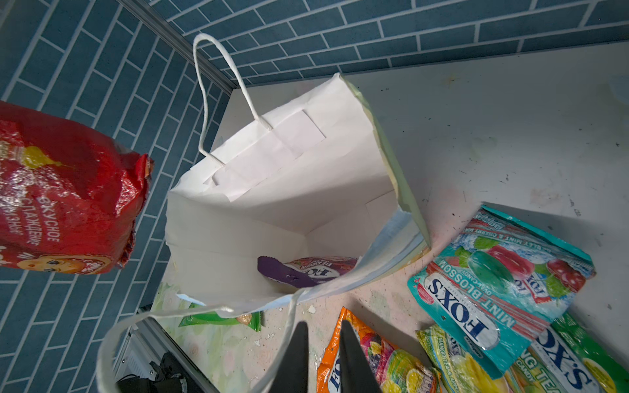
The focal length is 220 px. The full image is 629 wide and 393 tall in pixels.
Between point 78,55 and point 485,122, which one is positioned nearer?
point 485,122

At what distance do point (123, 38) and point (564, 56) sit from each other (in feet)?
2.89

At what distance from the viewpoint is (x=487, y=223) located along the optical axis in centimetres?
29.5

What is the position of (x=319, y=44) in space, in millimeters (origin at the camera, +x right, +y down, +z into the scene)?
(5, -333, 494)

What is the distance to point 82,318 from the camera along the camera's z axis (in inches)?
22.69

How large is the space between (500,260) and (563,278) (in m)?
0.05

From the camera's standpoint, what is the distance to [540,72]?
33.6cm

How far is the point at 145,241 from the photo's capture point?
0.66m

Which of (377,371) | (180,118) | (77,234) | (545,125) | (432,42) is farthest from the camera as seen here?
(180,118)

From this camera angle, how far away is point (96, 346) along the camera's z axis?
614mm

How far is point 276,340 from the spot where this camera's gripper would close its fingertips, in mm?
391

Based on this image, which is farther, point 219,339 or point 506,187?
point 219,339

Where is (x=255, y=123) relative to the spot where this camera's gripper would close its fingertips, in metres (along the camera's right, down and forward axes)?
(-0.051, -0.112, 0.085)

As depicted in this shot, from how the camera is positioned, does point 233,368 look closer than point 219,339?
Yes

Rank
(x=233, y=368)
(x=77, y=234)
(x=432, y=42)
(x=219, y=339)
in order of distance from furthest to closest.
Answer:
(x=219, y=339)
(x=233, y=368)
(x=432, y=42)
(x=77, y=234)

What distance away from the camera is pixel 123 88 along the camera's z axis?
55.4 cm

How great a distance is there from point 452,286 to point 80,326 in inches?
34.25

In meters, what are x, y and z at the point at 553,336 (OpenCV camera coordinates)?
(0.265, 0.138, 0.246)

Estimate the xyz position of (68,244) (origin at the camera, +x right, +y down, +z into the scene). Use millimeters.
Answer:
(-213, 32, 189)

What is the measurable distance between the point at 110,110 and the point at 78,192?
0.52 m

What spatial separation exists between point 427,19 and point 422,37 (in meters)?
0.03

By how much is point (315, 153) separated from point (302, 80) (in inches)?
18.75

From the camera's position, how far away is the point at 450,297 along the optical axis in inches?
11.22

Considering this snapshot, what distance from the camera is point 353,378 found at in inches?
2.58

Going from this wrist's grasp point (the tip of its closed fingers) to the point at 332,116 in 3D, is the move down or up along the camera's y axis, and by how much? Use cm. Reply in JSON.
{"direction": "up", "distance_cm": 11.7}

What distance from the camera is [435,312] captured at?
11.81 inches

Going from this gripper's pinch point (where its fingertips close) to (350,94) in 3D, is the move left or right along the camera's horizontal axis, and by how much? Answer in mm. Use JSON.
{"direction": "right", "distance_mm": 24}
